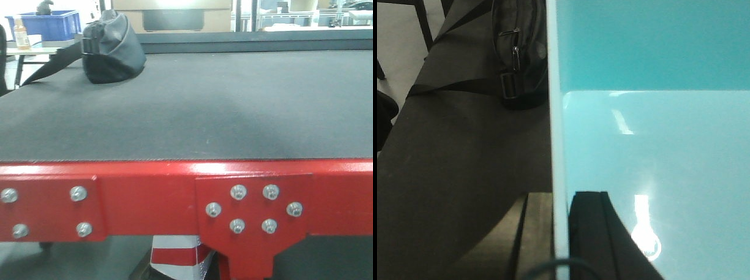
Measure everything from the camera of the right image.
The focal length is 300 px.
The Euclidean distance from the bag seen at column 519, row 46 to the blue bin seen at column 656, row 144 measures 41 cm.
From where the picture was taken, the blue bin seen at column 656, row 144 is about 22 cm away.
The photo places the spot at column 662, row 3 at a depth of 18 cm.
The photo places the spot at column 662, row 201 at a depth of 19 cm.
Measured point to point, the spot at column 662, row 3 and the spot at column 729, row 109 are 9 cm apart.
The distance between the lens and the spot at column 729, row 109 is 22 cm.
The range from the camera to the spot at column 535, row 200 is 10 cm.
